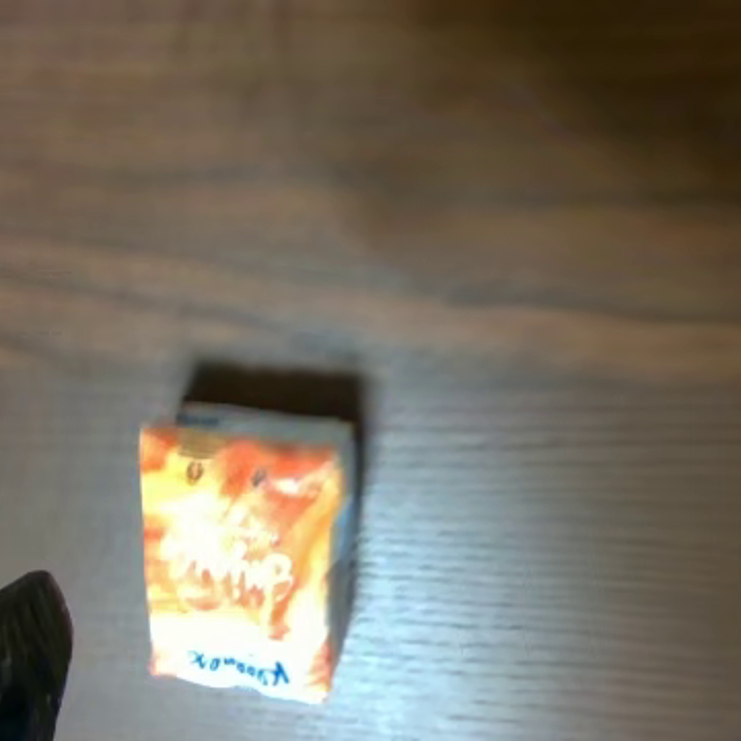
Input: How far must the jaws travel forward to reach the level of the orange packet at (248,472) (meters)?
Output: 0.066 meters
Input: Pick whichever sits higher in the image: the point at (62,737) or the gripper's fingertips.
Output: the gripper's fingertips
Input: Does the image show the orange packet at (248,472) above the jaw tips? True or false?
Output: true
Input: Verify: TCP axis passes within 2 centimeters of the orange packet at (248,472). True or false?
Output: false
